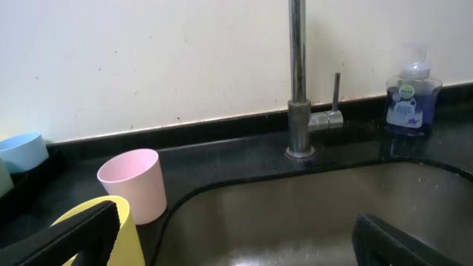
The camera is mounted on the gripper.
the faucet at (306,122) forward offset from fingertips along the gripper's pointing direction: 30 centimeters
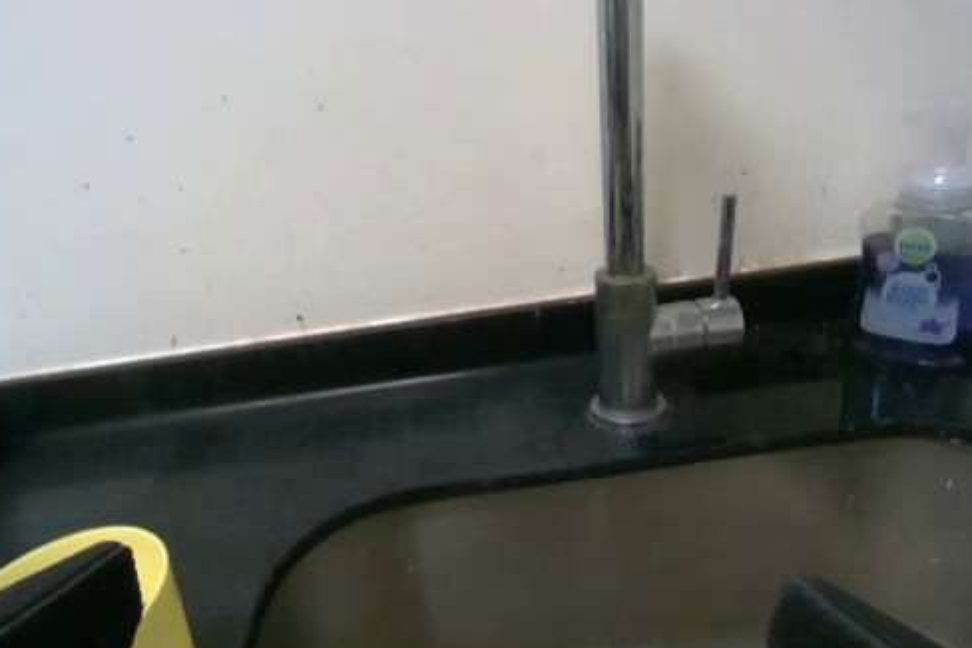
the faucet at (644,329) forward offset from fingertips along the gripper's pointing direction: 30 centimeters
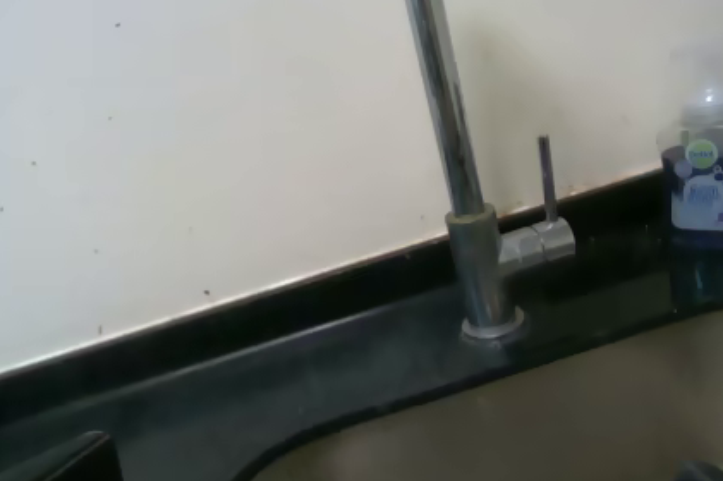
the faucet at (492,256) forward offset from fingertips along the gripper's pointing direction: 30 centimeters
